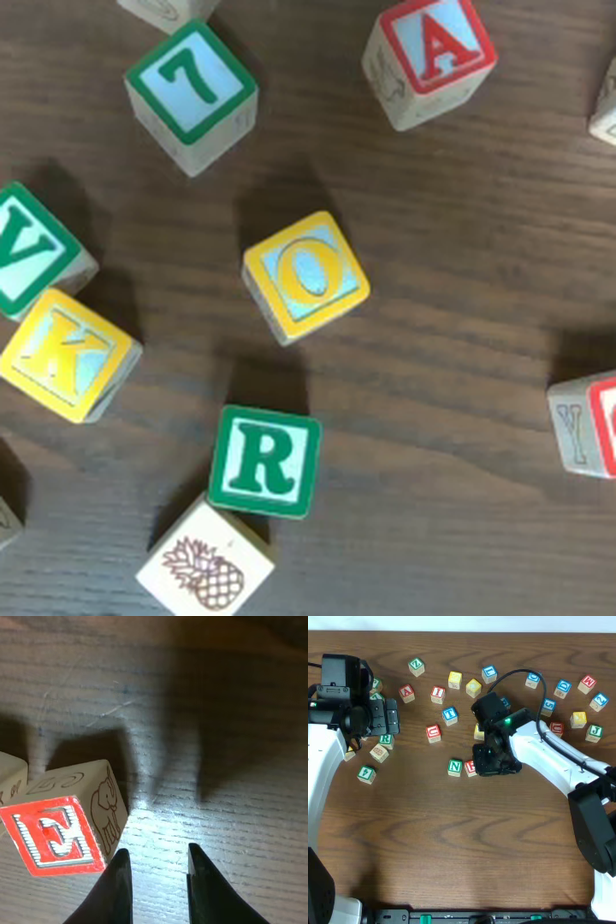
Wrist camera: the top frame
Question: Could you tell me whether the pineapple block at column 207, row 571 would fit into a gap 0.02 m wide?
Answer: No.

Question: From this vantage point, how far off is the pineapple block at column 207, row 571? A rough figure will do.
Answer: Approx. 22 cm.

